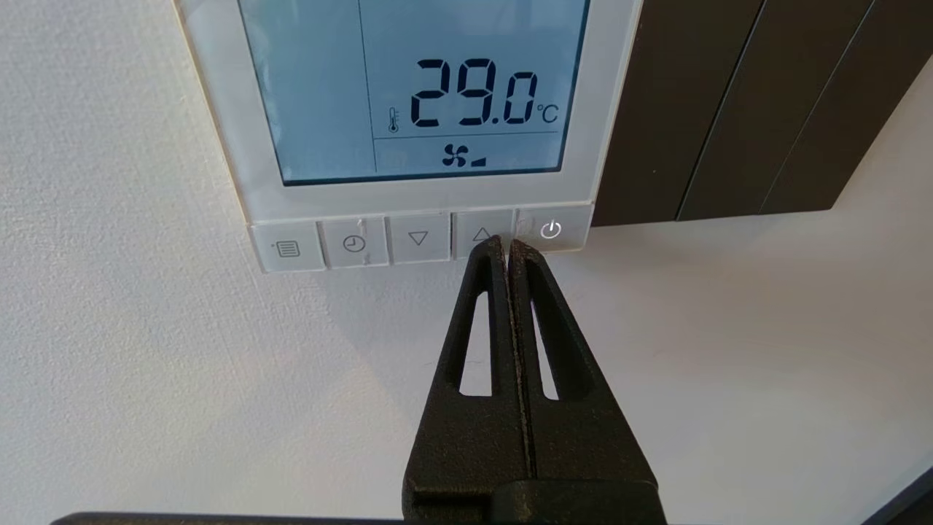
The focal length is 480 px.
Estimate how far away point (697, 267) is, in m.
0.173
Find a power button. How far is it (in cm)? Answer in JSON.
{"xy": [552, 229], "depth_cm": 12.7}
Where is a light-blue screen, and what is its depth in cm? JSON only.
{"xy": [423, 88], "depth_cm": 9.9}
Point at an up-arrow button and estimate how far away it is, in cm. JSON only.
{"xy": [479, 235], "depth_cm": 12.5}
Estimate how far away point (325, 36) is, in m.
0.089
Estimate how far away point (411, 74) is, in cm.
9.7
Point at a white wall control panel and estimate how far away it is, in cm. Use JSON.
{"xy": [431, 197], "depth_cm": 11.6}
